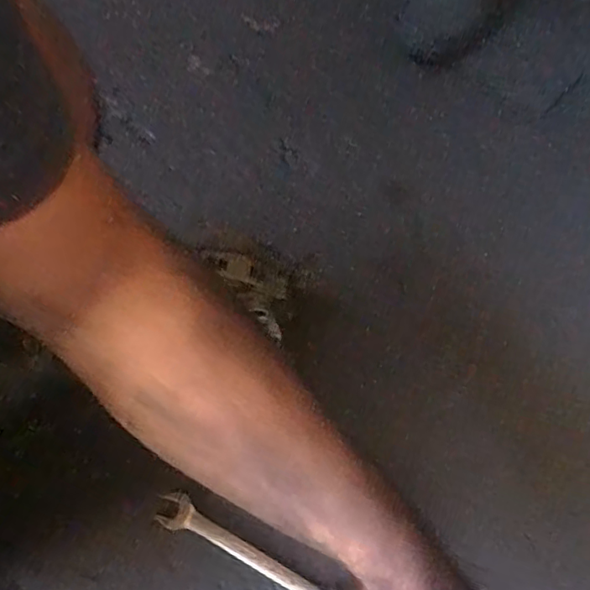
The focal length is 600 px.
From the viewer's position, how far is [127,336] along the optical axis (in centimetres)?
31.4

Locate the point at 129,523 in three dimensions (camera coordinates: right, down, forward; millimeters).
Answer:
(-158, 220, 583)

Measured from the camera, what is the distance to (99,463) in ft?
1.95

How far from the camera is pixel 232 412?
30.8 centimetres

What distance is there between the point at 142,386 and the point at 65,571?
0.35 metres

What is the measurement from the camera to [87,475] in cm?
58.9

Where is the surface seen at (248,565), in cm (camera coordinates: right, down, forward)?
(-4.4, 25.9, 56.8)

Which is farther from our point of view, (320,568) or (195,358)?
(320,568)

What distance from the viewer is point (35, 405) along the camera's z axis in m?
0.59

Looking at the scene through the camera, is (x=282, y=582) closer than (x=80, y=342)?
No

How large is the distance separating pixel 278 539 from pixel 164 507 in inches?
4.56

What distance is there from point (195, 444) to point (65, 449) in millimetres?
326

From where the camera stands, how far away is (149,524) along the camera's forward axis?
0.58 meters

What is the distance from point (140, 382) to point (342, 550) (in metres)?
0.14

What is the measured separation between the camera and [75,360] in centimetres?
33.1

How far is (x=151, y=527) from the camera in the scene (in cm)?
58.3

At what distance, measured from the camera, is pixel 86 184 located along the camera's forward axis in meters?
0.29

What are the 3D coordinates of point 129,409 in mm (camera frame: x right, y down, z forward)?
(-88, 61, 327)

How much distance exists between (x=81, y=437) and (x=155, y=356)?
33.0 cm

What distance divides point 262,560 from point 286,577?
0.094 feet

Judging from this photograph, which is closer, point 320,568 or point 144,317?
point 144,317
